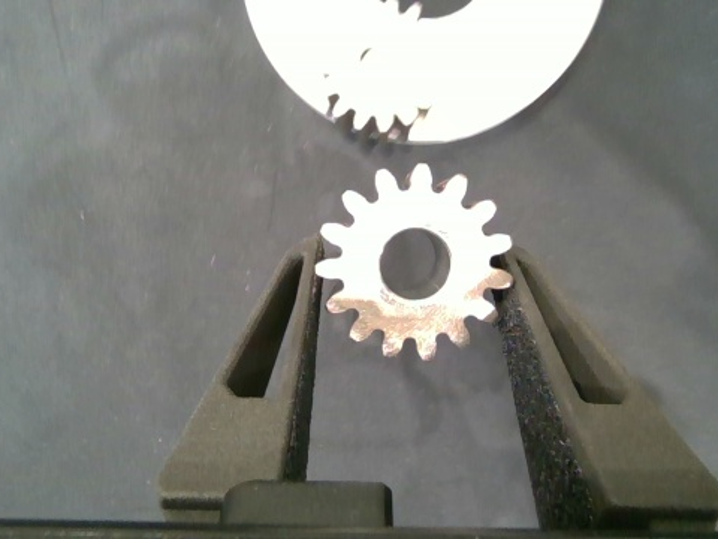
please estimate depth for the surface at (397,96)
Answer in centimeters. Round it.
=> About 18 cm.
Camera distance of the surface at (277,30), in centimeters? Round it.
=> About 18 cm.
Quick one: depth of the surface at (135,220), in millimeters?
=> About 195 mm.
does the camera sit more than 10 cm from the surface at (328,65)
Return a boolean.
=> True
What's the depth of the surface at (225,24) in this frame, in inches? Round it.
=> About 8 in.
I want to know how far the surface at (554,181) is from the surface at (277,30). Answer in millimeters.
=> About 122 mm.
